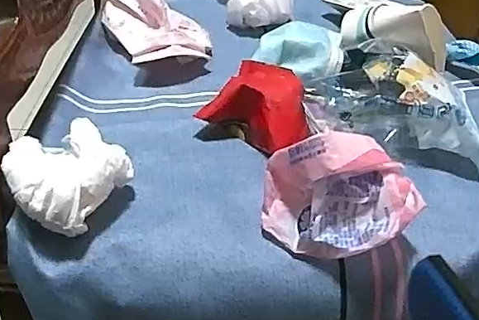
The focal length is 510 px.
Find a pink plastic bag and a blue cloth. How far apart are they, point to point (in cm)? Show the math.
Pink plastic bag: at (334, 193), depth ≈ 26.4 cm
Blue cloth: at (174, 290), depth ≈ 26.9 cm
Difference across the image ≈ 10.2 cm
Depth difference = 26.9 - 26.4 = 0.5 cm
Straight-line distance = sqrt(difference across the image^2 + depth difference^2) = sqrt(10.2^2 + 0.5^2) = 10.2 cm
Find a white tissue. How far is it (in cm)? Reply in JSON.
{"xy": [59, 186], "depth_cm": 26.5}
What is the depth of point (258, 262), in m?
0.274
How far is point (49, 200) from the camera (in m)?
0.262
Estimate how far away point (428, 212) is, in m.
0.296
